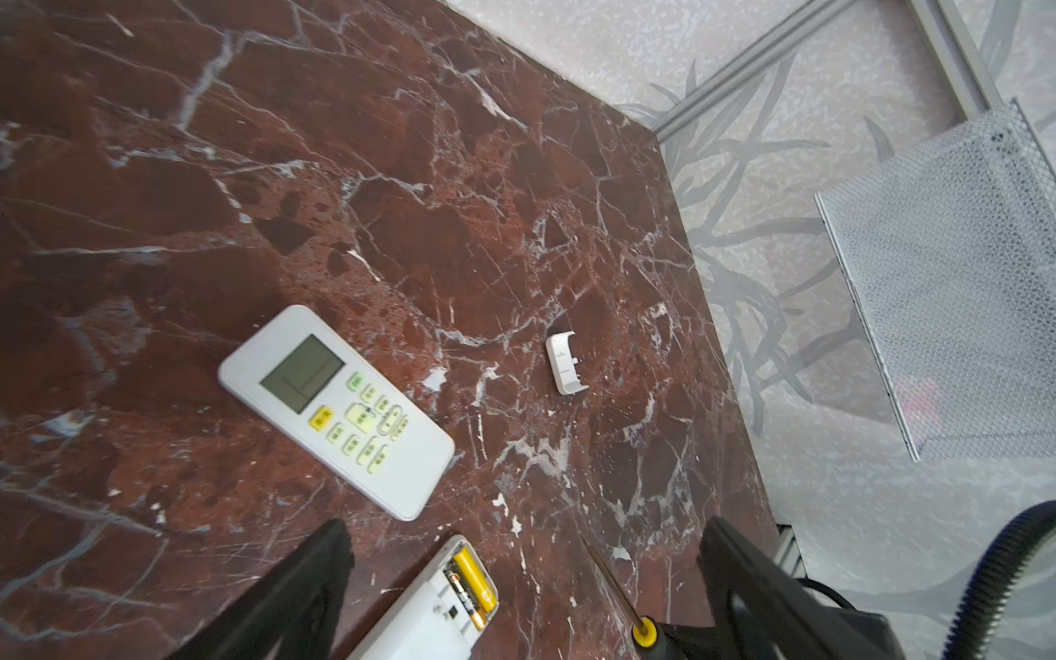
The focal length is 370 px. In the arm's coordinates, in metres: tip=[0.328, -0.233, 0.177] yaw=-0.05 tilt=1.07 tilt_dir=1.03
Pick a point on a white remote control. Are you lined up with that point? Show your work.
White remote control: pixel (295, 372)
Spot straight below the gripper: (331, 524)
Offset right in the image ≈ -0.038 m
Offset up in the image ≈ 0.071 m
Image right, in the arm's axes = (cos(yaw), sin(yaw)) = (cos(-0.05), sin(-0.05)) = (0.999, -0.050)
Image up, in the arm's axes = (-sin(yaw), cos(yaw)) = (0.050, 0.999)
Move = offset right · image right + offset up · image up = -0.038 · (0.999, -0.050) + 0.071 · (0.050, 0.999) = (-0.034, 0.073) m
Goal = tip + move = (0.328, -0.233) + (-0.034, 0.073) = (0.294, -0.160) m
Length of the move = √((-0.034)² + 0.073²) = 0.081 m
Lined up (within 0.02 m)? 0.081 ≥ 0.02, so no
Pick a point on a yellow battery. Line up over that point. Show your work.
Yellow battery: pixel (467, 565)
Spot straight below the gripper: (331, 524)
Offset right in the image ≈ 0.083 m
Offset up in the image ≈ -0.025 m
Image right, in the arm's axes = (cos(yaw), sin(yaw)) = (cos(-0.05), sin(-0.05)) = (0.999, -0.050)
Image up, in the arm's axes = (-sin(yaw), cos(yaw)) = (0.050, 0.999)
Move = offset right · image right + offset up · image up = 0.083 · (0.999, -0.050) + (-0.025) · (0.050, 0.999) = (0.082, -0.029) m
Goal = tip + move = (0.328, -0.233) + (0.082, -0.029) = (0.410, -0.262) m
Length of the move = √(0.082² + (-0.029)²) = 0.087 m
Lined up already (within 0.02 m)? 0.087 ≥ 0.02, so no
